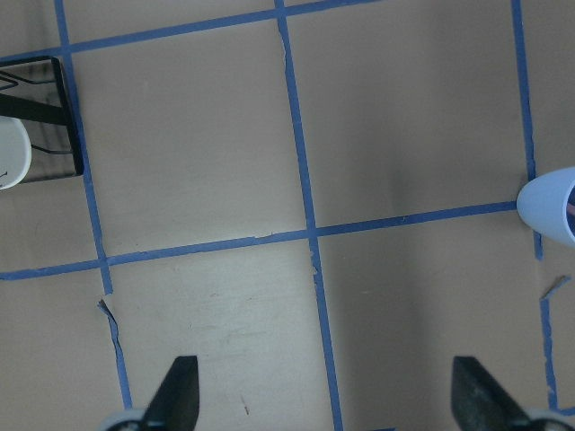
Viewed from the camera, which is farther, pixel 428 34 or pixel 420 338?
pixel 420 338

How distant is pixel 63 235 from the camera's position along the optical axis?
46.8 centimetres

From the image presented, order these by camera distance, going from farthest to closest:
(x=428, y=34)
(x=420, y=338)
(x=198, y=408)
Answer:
(x=420, y=338), (x=428, y=34), (x=198, y=408)

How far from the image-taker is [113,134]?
45.5 centimetres

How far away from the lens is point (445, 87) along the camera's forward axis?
1.428 ft

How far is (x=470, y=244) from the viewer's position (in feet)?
1.472

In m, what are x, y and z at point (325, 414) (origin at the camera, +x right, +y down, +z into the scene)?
(0.041, 0.224, 0.473)

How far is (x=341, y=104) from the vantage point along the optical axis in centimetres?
44.2

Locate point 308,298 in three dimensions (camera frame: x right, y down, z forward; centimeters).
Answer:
(2.1, 9.0, 46.2)

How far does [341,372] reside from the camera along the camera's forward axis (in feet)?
1.534

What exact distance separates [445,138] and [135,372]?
43.2 cm

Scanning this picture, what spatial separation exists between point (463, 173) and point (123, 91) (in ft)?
1.230

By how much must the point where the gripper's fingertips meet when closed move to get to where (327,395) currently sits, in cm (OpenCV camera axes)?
(3.0, 14.4, 31.1)

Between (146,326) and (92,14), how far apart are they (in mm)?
346

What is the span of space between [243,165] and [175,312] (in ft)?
0.597

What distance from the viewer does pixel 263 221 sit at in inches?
17.97

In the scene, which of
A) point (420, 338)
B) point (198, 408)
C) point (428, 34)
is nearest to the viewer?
point (198, 408)

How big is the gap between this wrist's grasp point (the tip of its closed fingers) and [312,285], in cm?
30.1

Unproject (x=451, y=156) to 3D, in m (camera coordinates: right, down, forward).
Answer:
(0.171, -0.064, 0.441)

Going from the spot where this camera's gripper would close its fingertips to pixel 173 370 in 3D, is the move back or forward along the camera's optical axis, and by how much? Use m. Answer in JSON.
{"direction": "back", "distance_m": 0.027}

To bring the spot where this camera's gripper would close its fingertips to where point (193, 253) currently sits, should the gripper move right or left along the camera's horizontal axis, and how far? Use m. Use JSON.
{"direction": "left", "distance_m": 0.119}

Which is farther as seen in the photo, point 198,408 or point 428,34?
point 428,34

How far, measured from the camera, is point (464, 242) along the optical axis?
44.9 cm

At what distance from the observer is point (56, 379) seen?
0.484 m

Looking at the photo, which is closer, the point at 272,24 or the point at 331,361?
the point at 272,24

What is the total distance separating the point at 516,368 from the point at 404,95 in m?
0.323

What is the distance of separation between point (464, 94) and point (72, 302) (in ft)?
1.597
